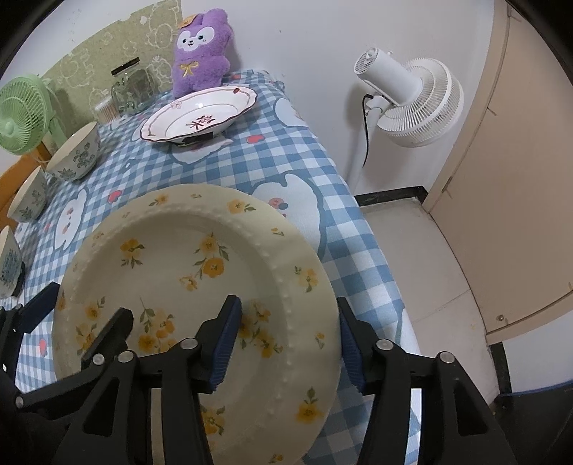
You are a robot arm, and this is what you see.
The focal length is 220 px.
Of the white floor fan at (412, 100) and the point at (324, 82), the one farther from the camera is the point at (324, 82).
Between the point at (224, 110) and the point at (286, 240), the one lying at greater depth is the point at (224, 110).
Seen from the camera, the point at (279, 169) lies further off than the point at (225, 309) by about 113 mm.
